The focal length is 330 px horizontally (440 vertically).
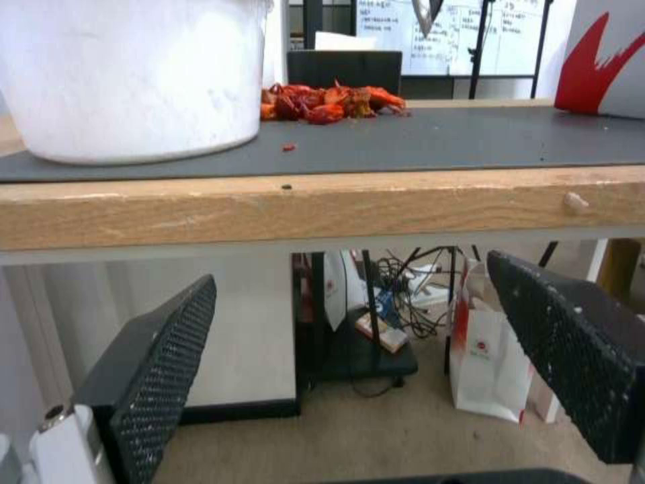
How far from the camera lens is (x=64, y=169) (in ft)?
0.714

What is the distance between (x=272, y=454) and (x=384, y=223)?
3.065 ft

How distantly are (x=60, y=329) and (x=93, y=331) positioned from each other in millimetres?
86

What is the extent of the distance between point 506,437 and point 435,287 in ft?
2.384

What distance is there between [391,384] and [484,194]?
108.6cm

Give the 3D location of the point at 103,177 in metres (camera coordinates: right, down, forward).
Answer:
(-0.136, -0.031, 0.203)

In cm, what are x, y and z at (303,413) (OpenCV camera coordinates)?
(-6.1, 42.4, 108.6)

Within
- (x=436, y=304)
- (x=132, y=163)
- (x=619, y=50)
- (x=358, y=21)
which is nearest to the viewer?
(x=132, y=163)

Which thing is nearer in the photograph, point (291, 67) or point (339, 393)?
point (291, 67)

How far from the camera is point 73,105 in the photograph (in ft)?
0.676

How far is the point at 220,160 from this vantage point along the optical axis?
242 millimetres

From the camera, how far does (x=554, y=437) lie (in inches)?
39.85

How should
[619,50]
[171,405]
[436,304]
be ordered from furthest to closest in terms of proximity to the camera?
[436,304] → [619,50] → [171,405]

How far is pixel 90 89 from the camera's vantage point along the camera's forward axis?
0.203 m

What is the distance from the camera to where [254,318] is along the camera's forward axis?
3.174 ft

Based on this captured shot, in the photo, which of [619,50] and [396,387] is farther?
[396,387]

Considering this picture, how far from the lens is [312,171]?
211 millimetres

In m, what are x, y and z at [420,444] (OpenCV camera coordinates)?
(0.304, 0.460, 0.996)

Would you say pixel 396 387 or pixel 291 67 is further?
pixel 396 387

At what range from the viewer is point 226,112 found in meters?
0.253

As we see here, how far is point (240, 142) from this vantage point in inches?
10.97

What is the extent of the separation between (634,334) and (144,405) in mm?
112

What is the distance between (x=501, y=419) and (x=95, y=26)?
49.15 inches
